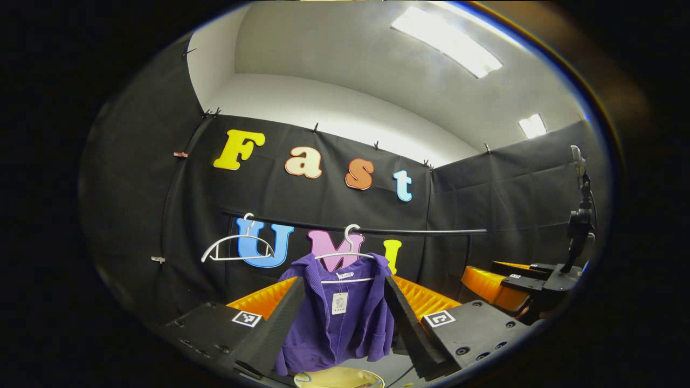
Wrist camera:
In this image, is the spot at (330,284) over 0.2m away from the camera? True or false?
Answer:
True.
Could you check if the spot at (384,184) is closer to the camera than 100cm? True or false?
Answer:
False.
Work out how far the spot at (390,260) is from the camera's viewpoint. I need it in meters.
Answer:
About 1.048m.
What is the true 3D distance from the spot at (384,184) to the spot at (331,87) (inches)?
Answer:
About 67.5in.
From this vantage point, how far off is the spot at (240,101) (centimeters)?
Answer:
About 133.2cm.
